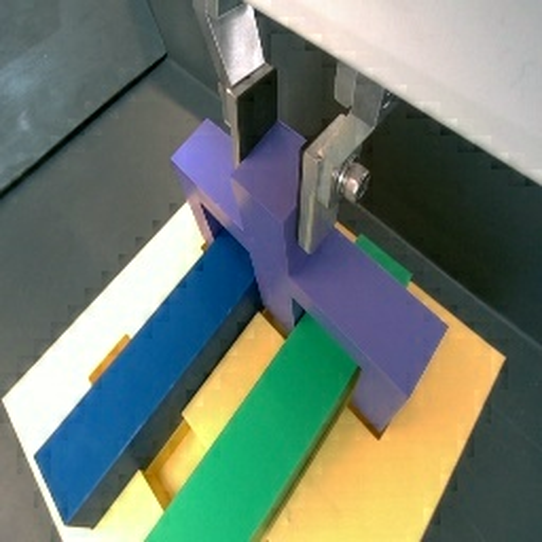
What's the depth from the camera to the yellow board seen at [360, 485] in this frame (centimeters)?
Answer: 17.6 centimetres
